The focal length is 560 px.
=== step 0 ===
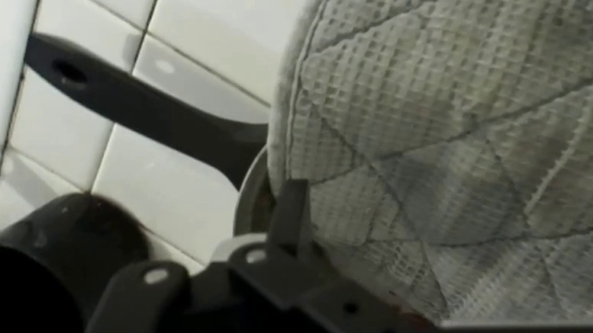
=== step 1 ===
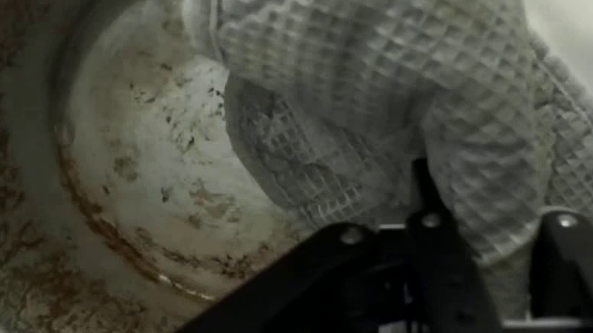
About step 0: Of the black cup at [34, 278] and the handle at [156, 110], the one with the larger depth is the black cup.
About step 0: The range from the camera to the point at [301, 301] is 0.095 m.
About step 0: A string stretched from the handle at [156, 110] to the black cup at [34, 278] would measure 0.157 m.
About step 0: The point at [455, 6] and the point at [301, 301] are 0.117 m apart.
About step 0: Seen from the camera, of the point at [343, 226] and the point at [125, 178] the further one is the point at [125, 178].
